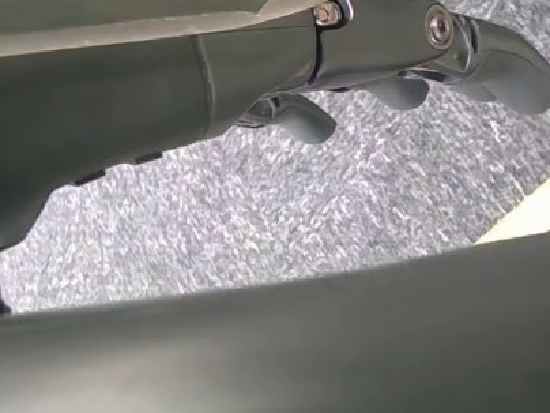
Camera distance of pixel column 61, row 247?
Estimated at 1.312m.

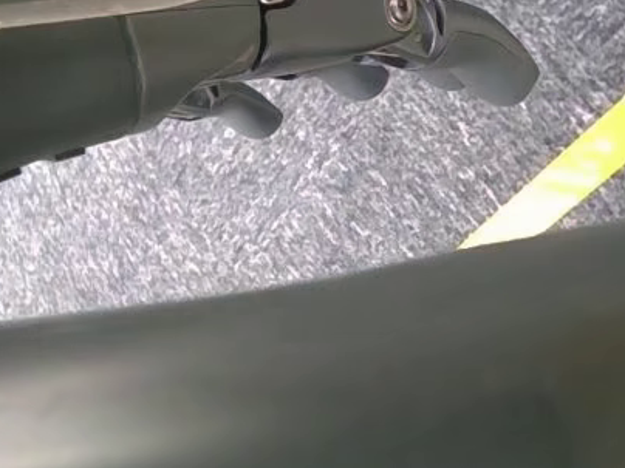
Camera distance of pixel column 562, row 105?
Estimated at 0.569m.

